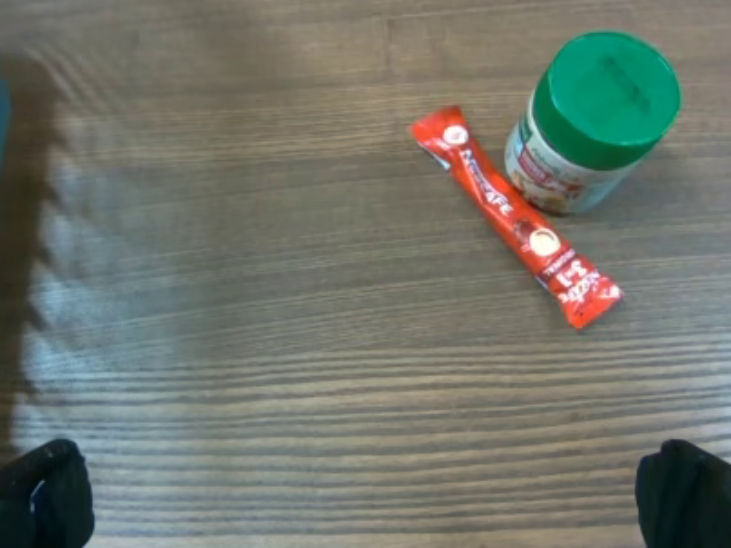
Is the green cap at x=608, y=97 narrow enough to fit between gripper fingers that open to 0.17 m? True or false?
true
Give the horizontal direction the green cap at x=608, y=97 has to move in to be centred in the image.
left
